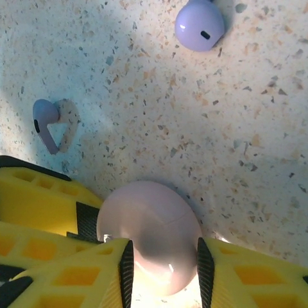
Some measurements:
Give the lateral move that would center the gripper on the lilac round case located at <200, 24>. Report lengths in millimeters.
11 mm right
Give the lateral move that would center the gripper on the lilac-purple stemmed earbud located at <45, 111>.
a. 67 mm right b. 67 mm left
b. 67 mm left
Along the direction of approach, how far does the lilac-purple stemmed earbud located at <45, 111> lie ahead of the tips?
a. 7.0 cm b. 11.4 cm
a. 7.0 cm
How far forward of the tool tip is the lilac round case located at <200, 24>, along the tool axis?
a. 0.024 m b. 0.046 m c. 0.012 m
a. 0.024 m
